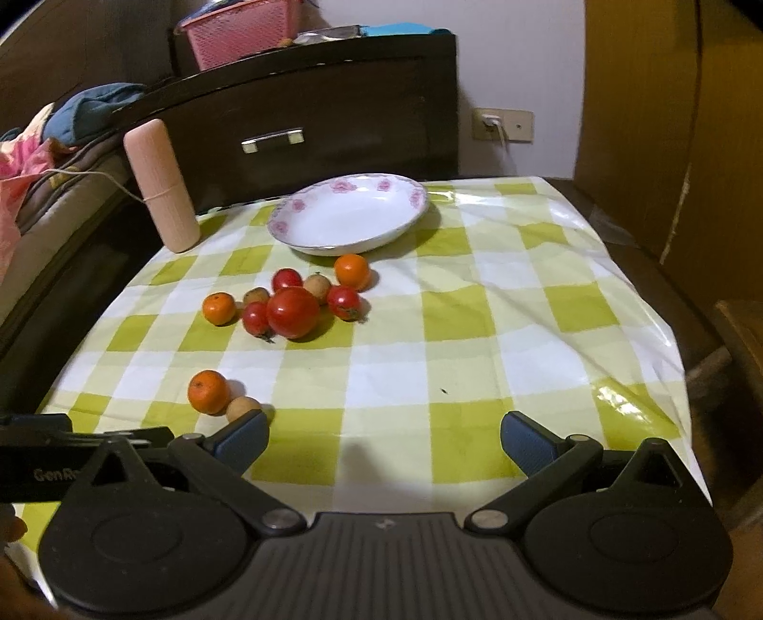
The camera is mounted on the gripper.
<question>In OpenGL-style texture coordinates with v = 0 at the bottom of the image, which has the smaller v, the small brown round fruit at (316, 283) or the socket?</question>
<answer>the small brown round fruit</answer>
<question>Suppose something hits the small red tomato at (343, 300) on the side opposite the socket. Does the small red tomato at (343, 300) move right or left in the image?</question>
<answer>right</answer>
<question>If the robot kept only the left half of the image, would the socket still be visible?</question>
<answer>no</answer>
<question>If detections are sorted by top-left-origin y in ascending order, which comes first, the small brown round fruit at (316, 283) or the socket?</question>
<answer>the socket</answer>
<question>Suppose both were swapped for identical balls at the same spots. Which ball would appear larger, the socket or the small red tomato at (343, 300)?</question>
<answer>the small red tomato</answer>
